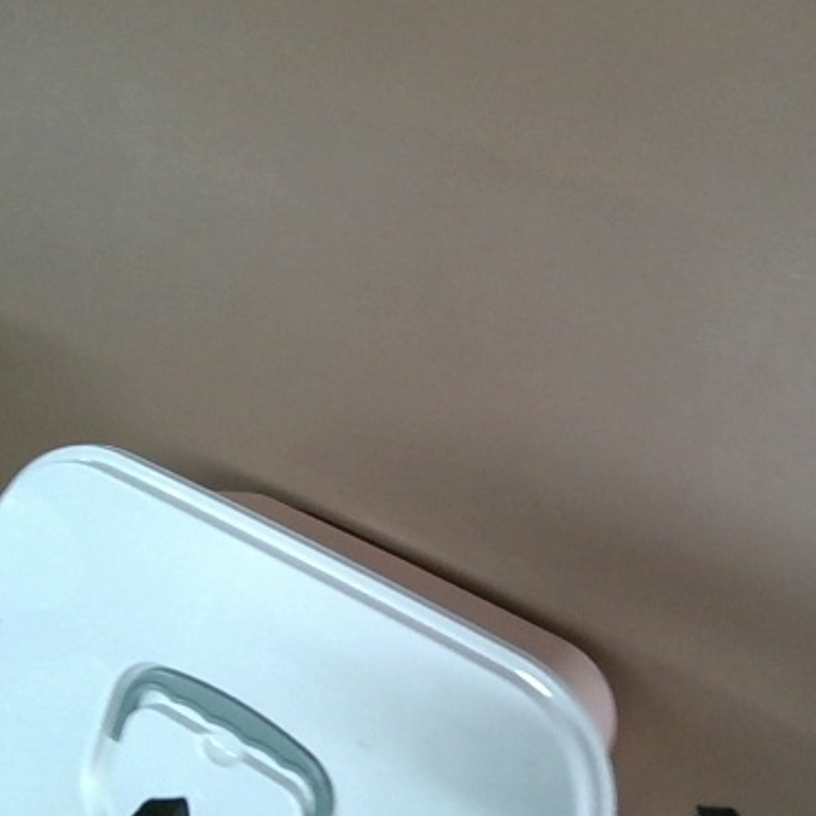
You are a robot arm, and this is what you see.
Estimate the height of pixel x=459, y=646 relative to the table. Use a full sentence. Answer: Measured up from the table, pixel x=459, y=646 is at 14.6 centimetres.
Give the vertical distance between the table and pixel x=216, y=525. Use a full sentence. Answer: Pixel x=216, y=525 is 14.6 centimetres above the table.
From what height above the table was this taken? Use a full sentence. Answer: The camera is 45.9 centimetres above the table.
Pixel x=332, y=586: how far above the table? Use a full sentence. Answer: Relative to the table, the height of pixel x=332, y=586 is 14.6 centimetres.
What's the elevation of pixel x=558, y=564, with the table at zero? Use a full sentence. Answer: Pixel x=558, y=564 is 0.0 centimetres above the table.
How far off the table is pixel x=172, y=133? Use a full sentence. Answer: Pixel x=172, y=133 is 0.0 centimetres above the table.
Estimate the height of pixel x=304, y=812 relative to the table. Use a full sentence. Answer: Relative to the table, the height of pixel x=304, y=812 is 14.9 centimetres.
